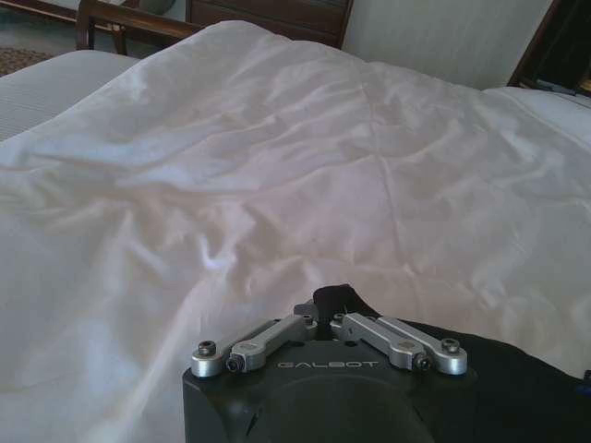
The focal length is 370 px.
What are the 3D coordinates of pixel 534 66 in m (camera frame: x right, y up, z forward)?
(1.879, 1.260, 2.868)

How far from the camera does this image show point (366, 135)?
0.66 metres

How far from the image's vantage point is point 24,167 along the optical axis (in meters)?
0.38

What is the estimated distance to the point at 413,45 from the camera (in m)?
2.95

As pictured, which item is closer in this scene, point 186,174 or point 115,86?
point 186,174

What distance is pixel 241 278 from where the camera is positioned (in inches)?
12.62

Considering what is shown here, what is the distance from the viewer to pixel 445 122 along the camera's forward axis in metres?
0.86

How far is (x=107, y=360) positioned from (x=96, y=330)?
25mm

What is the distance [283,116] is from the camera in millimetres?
670

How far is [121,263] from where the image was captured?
311 mm

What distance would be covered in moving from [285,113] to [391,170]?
0.25 meters

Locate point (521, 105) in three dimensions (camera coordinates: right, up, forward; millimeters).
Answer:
(764, 410, 1234)

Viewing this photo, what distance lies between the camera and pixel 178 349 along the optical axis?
0.25 meters

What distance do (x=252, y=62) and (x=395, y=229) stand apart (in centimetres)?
66.2

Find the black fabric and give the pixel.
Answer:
(337, 299)

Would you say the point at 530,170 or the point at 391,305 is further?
the point at 530,170

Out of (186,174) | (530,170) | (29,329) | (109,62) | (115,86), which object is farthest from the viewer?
(109,62)

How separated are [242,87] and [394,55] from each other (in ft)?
8.80
